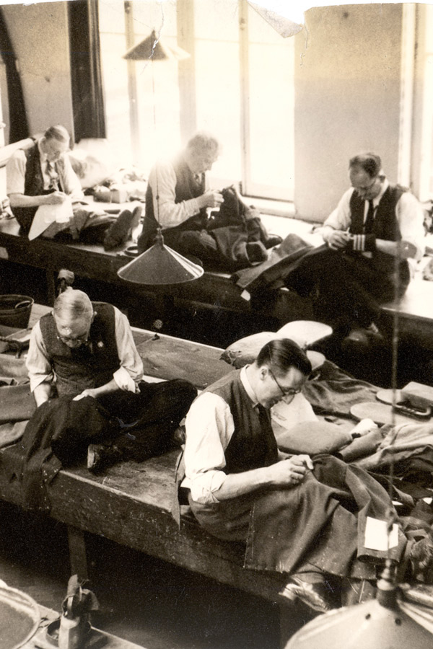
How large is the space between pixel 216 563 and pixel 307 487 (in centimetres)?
64

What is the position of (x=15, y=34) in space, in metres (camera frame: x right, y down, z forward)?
(-2.05, -2.95, 8.71)

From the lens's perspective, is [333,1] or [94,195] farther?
[94,195]

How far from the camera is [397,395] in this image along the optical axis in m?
5.27

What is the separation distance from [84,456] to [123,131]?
18.2ft

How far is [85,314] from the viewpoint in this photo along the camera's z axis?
4723 millimetres

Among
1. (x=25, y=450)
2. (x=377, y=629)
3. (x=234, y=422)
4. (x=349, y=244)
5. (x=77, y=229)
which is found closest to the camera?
(x=377, y=629)

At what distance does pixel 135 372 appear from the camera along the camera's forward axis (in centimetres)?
503

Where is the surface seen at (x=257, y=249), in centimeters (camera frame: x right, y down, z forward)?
(35, -63, 716)

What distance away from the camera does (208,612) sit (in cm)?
484

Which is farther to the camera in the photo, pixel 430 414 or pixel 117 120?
pixel 117 120

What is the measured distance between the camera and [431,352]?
6387mm

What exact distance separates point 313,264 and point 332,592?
3.38 metres

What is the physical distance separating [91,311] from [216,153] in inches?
87.6

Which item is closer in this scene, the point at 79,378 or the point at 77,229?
the point at 79,378

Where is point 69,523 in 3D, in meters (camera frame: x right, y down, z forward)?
(-0.81, 1.10, 4.72)

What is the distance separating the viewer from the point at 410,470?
4406mm

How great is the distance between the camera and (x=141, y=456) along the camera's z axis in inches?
185

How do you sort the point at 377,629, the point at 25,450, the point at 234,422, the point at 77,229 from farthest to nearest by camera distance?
the point at 77,229, the point at 25,450, the point at 234,422, the point at 377,629

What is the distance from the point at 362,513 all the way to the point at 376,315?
2910mm

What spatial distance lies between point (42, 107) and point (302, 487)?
260 inches

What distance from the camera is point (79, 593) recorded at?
4.16m

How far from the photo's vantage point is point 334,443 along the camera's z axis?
4496 mm
